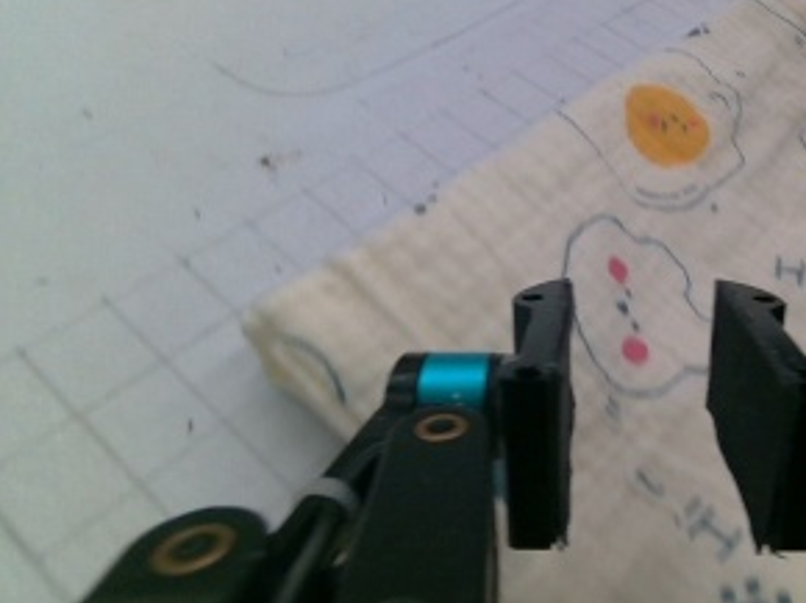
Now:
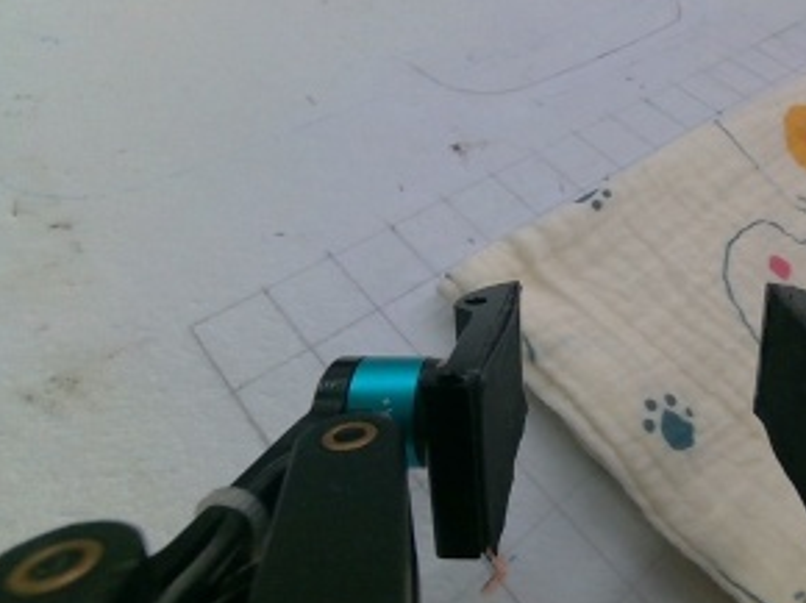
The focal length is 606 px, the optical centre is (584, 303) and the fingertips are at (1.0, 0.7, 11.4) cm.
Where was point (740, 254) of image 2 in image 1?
[580, 254]
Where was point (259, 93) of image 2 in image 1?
[19, 107]
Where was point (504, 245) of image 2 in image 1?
[322, 267]
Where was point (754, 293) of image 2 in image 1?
[592, 298]
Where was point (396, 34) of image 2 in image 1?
[197, 29]
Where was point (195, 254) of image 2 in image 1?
out of view
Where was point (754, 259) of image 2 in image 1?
[593, 261]
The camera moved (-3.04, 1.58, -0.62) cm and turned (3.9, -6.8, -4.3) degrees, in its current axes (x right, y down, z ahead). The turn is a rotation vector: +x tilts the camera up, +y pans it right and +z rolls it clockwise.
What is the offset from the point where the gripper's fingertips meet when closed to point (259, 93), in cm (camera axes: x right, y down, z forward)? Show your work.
In image 1: (19, 107)
Lens distortion: small
With the camera's turn undone = (19, 107) rotated by (-3.9, 6.8, 4.3) degrees = (162, 133)
Disparity in x = 162 - 259 = -97 px
Pixels from centre = 162 - 584 = -422 px
Depth = (focal length × move right - pixels from centre × move ahead) / disparity = (606 × (-3.04) - (-422) × (-0.62)) / (-97) = (-1842.24 - 261.64) / (-97) = -2103.88 / (-97) = 21.7 cm
Right of the camera ≈ -11.8 cm
Down from the camera ≈ -7.6 cm
From the fingertips = (right, down, depth) - fingertips = (-11.8, -7.6, 21.7) - (1.0, 0.7, 11.4) = (-12.8, -8.3, 10.3) cm
Would the fingertips close on that exact spot? no
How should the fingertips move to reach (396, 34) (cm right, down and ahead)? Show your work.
In image 1: (197, 29)
Lens distortion: small
With the camera's turn undone = (197, 29) rotated by (-3.9, 6.8, 4.3) degrees = (318, 69)
Disparity in x = 318 - 396 = -78 px
Pixels from centre = 318 - 584 = -266 px
Depth = (focal length × move right - pixels from centre × move ahead) / disparity = (606 × (-3.04) - (-266) × (-0.62)) / (-78) = (-1842.24 - 164.92) / (-78) = -2007.16 / (-78) = 25.7 cm
Right of the camera = (x - centre x) × depth / focal length = (396 - 584) × 25.7 / 606 = -8.0 cm
Down from the camera = (y - centre y) × depth / focal length = (34 - 303) × 25.7 / 606 = -11.4 cm
From the fingertips = (right, down, depth) - fingertips = (-8.0, -11.4, 25.7) - (1.0, 0.7, 11.4) = (-9.0, -12.1, 14.3) cm
Would the fingertips close on that exact spot? no
